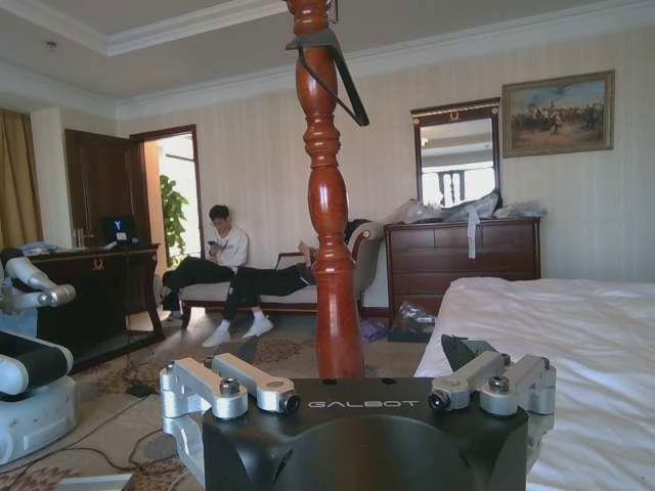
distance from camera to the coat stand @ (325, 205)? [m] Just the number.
0.780
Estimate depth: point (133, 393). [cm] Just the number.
227.6
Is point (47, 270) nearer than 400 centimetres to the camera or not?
yes
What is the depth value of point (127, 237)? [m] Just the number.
3.150
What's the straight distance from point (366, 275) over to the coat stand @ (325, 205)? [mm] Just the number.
2749
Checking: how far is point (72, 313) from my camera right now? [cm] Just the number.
272.7
